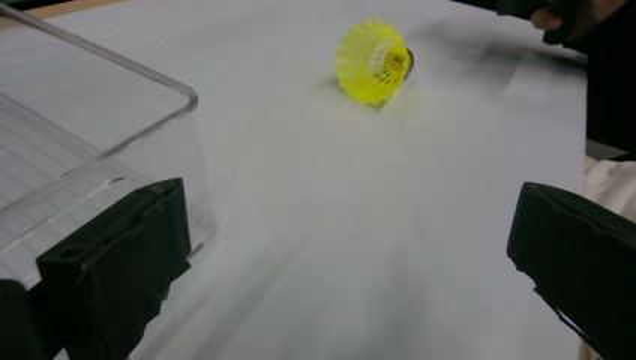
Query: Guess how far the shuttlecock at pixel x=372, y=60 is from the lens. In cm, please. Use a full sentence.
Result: From the viewpoint of this photo, the shuttlecock at pixel x=372, y=60 is 28.0cm away.
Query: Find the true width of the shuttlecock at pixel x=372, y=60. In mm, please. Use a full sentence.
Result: The real-world width of the shuttlecock at pixel x=372, y=60 is close to 65mm.
